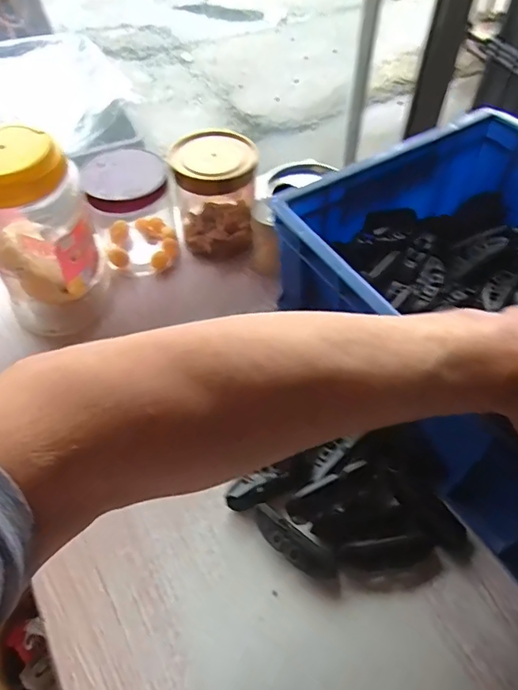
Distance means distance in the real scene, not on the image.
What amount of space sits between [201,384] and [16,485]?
78mm

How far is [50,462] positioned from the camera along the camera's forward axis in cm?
18.6

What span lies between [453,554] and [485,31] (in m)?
2.760

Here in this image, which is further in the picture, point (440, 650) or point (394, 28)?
point (394, 28)

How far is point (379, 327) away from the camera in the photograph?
240mm

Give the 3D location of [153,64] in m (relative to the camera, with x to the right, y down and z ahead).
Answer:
(-0.523, -1.383, 2.407)

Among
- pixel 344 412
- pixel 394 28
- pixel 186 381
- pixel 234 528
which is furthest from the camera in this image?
pixel 394 28

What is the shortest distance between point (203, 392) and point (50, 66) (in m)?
1.268

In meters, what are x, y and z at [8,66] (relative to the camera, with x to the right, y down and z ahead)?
(-0.590, -0.656, 1.142)

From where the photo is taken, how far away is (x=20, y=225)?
0.451m

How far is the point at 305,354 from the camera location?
223mm

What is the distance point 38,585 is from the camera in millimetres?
345

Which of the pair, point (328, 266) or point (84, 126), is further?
point (84, 126)

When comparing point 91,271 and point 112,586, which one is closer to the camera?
point 112,586

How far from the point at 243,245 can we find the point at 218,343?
334mm

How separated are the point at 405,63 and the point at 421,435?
2.168 feet

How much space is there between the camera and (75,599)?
0.340 metres

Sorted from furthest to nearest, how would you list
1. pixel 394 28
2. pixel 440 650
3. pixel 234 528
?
pixel 394 28 → pixel 234 528 → pixel 440 650

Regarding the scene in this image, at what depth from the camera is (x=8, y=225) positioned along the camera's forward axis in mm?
438

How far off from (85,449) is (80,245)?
28.7cm

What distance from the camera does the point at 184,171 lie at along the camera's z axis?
468 millimetres

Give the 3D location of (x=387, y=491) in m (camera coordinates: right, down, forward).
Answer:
(0.097, 0.110, 0.371)

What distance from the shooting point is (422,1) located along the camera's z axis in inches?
28.12
